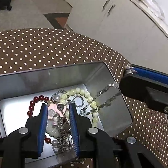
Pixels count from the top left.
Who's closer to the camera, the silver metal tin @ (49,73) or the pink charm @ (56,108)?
It looks like the silver metal tin is nearer.
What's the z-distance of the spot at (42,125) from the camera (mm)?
88 mm, roughly.
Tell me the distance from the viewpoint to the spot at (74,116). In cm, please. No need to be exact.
Its depth is about 10 cm.
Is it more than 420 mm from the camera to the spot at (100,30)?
yes
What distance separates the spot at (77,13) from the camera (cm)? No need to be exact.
It's 114 cm away.
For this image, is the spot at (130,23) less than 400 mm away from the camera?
no
